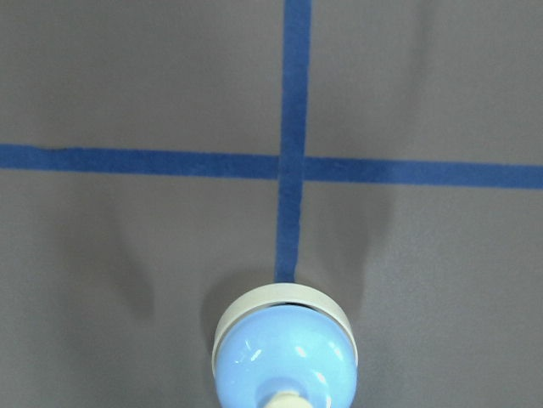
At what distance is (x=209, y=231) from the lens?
0.552 feet

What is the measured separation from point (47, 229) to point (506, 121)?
0.635 ft

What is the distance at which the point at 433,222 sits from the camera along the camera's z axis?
0.551ft

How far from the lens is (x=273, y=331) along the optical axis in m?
0.156

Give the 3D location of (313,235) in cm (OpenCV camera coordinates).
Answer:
(1.8, 1.3, 16.9)

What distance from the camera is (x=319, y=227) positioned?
0.551 feet

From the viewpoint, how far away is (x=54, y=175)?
0.525 ft

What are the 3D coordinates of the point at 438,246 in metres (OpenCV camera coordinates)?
(0.072, 0.018, 0.171)

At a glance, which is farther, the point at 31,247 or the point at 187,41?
the point at 31,247

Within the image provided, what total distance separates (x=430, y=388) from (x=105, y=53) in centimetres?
20.8

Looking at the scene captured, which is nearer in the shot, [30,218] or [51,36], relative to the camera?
[51,36]

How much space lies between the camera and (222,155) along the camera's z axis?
0.520 feet

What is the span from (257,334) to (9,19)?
14.9 centimetres

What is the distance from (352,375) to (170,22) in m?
0.154

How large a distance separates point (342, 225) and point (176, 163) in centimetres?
7.4

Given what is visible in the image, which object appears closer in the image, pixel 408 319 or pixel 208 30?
pixel 208 30

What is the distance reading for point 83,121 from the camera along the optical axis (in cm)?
15.4

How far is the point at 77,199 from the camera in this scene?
16.3 centimetres

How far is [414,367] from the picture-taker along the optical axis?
0.623ft

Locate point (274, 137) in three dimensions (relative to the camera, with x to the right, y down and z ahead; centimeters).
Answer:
(0.1, -2.7, 15.6)

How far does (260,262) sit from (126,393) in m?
0.097
